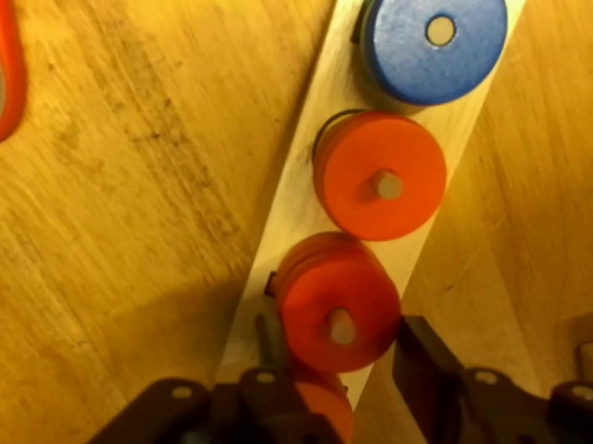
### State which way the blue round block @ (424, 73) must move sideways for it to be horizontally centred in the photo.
Left.

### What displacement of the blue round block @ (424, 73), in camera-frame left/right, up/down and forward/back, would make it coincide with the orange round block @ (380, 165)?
Left 0.009 metres, down 0.022 metres, forward 0.009 metres.

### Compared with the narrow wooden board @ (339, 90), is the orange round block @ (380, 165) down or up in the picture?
Down.

